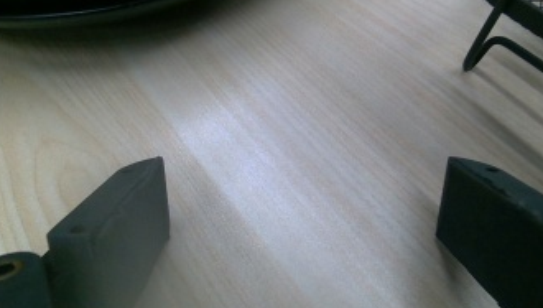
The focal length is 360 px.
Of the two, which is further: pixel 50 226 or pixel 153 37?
pixel 153 37

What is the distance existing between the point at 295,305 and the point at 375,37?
0.338ft

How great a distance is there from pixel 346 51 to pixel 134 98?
80mm

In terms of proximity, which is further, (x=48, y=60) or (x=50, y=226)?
(x=48, y=60)

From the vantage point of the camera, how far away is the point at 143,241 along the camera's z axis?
0.076 meters

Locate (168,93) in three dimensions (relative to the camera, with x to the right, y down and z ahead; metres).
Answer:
(-0.036, -0.022, 0.127)

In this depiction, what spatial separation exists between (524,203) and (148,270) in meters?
0.077

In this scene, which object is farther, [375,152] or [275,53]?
[275,53]

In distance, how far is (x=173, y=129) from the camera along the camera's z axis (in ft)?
0.391

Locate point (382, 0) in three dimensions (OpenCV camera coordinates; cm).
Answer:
(4.7, -6.4, 15.0)

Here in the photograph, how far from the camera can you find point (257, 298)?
0.093 metres

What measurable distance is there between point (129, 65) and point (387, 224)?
10.6 centimetres

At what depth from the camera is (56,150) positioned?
4.55 inches

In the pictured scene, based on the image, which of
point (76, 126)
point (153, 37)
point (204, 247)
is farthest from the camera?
point (153, 37)

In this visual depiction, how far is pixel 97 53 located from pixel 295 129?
0.082 meters

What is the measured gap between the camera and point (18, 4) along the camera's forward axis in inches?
4.21

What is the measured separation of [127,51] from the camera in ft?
0.450

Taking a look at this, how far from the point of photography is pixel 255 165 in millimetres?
112

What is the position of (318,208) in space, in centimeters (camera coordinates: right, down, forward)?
(1.4, 1.6, 10.5)

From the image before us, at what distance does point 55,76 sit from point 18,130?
0.96 inches

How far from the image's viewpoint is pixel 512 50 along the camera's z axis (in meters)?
0.122

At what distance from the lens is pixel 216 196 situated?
10.7 centimetres

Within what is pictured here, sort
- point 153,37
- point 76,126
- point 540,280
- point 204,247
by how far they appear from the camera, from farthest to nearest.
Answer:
point 153,37 > point 76,126 > point 204,247 > point 540,280
